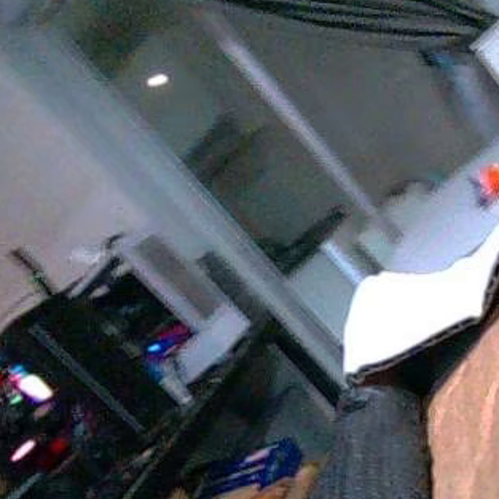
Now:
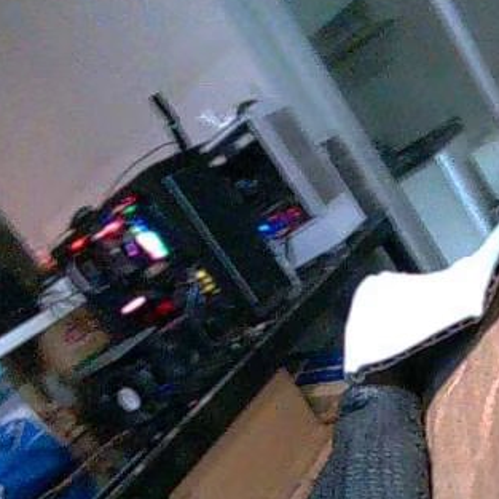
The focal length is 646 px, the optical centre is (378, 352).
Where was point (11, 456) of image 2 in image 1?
out of view
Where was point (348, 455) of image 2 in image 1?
on the gripper
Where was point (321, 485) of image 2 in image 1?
on the gripper
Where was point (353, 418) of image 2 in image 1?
on the gripper
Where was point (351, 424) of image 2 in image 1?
on the gripper
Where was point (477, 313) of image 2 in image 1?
on the gripper
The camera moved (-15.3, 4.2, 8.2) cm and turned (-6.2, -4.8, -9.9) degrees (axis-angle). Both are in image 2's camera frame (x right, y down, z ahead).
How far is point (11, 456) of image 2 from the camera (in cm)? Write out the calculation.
Same point in image 1: out of view, so can't triangulate
Estimated depth ≈ 124.8 cm
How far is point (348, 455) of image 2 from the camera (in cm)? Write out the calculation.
Same point in image 1: it moves with the camera, so can't triangulate
Estimated depth ≈ 7.2 cm
